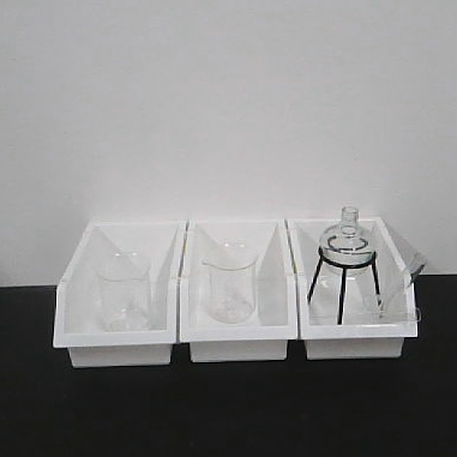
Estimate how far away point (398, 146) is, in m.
0.915
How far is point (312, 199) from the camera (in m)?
0.944
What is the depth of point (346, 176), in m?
0.928
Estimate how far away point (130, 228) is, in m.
0.934
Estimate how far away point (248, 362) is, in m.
0.801
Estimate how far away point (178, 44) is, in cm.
83.7
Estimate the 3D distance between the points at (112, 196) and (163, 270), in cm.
14.8
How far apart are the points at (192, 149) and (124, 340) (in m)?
0.306
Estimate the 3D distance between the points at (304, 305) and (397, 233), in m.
0.271
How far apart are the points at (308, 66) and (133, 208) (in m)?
0.349
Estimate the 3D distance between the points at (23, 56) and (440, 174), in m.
0.649
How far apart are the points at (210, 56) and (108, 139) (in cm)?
19.6
